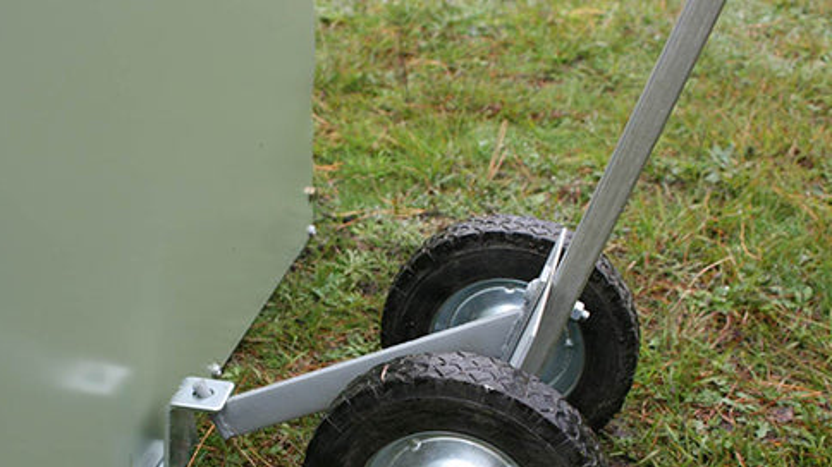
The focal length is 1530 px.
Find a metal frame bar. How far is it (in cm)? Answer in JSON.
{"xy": [344, 373], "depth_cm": 123.9}
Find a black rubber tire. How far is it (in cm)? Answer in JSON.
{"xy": [478, 418], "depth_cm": 114.1}
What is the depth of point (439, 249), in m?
1.37
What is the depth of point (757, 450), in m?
1.43
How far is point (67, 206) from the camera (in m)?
1.12
